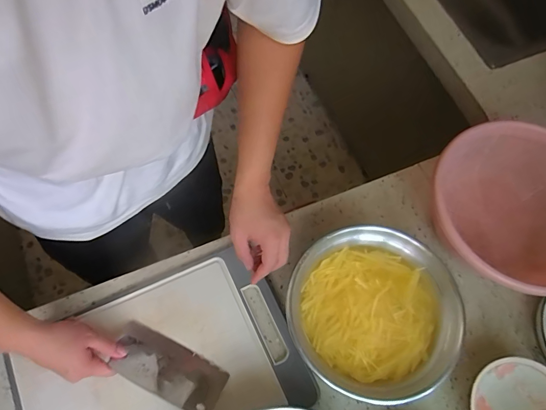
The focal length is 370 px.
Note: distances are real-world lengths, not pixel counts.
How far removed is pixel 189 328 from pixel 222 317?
5.7cm

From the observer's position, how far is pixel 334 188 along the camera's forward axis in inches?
62.29

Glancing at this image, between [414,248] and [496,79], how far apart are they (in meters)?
0.491

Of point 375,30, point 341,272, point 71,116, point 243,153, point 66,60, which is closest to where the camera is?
point 66,60

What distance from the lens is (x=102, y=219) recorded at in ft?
1.855

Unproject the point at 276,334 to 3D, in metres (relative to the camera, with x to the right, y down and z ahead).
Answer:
(0.005, 0.215, 0.589)

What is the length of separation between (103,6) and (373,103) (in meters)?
0.982

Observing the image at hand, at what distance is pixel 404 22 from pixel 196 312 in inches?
32.75

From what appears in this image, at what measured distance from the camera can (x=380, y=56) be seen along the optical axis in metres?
1.051

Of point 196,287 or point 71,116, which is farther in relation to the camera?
point 196,287

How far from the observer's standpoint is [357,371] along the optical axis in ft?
1.749

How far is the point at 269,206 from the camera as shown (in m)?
0.519

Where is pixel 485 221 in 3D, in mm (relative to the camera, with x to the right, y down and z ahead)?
(390, 35, 703)

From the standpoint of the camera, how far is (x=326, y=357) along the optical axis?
0.537 m

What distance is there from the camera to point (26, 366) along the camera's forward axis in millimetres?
534

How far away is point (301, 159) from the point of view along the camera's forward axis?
1601 mm

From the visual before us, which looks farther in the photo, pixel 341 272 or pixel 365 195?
pixel 365 195

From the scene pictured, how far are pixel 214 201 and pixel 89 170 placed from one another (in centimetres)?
46.6

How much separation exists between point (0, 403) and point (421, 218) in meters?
0.763

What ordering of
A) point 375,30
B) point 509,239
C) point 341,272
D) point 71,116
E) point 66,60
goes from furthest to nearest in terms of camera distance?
1. point 375,30
2. point 509,239
3. point 341,272
4. point 71,116
5. point 66,60

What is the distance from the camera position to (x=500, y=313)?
0.634 metres

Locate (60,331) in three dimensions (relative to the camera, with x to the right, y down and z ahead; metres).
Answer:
(-0.291, 0.175, 0.479)

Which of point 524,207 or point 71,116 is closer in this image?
point 71,116
